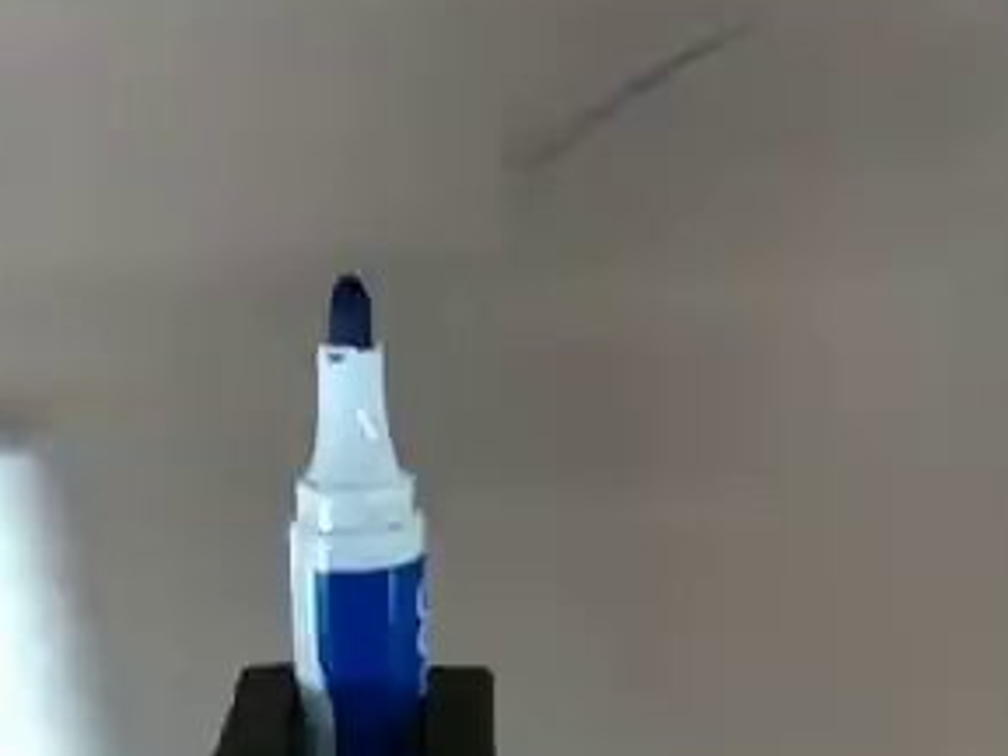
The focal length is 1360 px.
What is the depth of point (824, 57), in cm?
21.0
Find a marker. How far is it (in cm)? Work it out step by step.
Location: (355, 537)
Edges: (299, 679), (425, 679)
Span in the image = 425 − 299 = 126 px
True span ≈ 1.3 cm
Distance from the camera = focal length × true span ÷ span in the image = 1360 × 1.3 ÷ 126 = 14.0 cm
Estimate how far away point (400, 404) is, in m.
0.26
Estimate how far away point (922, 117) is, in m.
0.21
